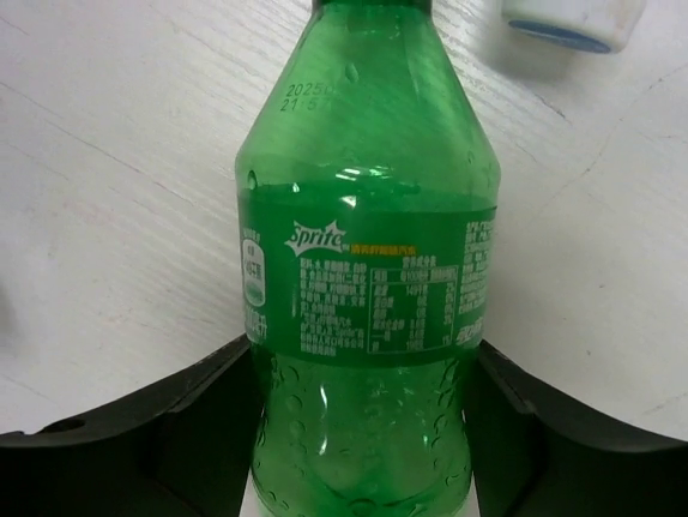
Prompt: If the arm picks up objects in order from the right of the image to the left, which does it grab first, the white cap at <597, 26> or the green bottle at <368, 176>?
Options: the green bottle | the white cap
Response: the white cap

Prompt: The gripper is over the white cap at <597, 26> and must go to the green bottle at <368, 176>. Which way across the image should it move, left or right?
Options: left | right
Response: left

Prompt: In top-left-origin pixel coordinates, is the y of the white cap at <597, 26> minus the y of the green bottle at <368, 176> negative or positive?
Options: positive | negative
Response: negative

